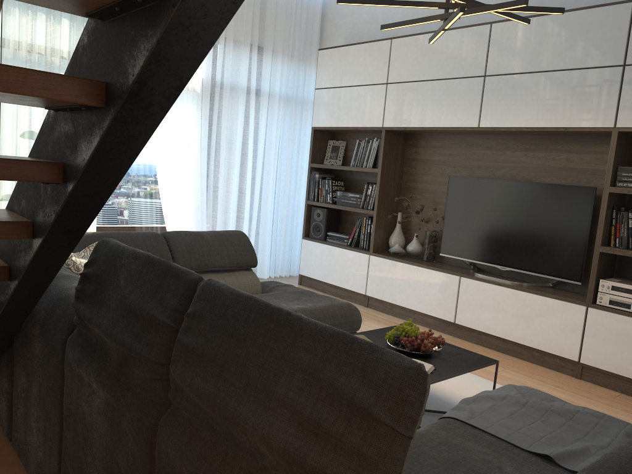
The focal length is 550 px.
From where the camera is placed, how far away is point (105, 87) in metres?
1.10

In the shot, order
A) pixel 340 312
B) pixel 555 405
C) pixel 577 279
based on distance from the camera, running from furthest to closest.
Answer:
pixel 577 279 > pixel 340 312 > pixel 555 405

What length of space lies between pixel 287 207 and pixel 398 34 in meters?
2.13

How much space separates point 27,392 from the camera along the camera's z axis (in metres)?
2.05

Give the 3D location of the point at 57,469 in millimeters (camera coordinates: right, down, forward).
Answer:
(-850, 763, 1797)

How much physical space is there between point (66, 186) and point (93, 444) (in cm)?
73

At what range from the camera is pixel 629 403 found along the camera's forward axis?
11.1 feet

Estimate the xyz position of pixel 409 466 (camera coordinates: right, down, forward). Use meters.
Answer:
(0.28, 0.68, 1.62)

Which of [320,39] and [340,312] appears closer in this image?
[340,312]

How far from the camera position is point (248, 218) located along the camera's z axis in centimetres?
573

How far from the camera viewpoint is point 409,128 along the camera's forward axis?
4791mm

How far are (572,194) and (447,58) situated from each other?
4.89 ft

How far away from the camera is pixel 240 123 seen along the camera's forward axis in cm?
555

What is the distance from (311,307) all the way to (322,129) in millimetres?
2738

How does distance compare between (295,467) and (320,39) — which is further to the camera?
(320,39)

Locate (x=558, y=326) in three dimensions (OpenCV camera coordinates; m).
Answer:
(1.69, 0.63, 3.81)

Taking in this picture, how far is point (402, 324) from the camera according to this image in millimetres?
2982

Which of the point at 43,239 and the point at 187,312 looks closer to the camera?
the point at 187,312

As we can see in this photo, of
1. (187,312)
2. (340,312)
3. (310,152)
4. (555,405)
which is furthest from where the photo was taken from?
(310,152)

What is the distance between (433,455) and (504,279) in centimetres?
289

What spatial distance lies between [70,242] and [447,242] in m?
3.68

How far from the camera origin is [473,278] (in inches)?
171

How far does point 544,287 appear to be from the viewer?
4116mm
